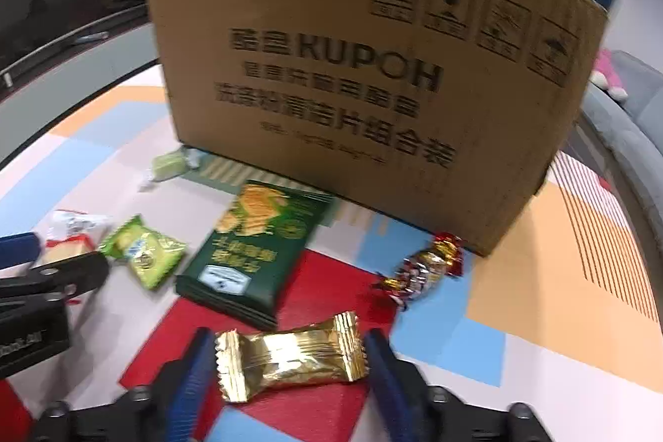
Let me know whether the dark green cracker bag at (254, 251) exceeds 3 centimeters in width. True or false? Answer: True.
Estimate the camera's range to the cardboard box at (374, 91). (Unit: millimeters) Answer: 119
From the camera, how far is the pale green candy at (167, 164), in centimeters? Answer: 19.1
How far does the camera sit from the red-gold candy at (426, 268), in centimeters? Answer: 12.9
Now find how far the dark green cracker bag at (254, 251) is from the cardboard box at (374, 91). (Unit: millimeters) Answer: 92
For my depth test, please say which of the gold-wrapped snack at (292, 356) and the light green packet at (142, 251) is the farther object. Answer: light green packet
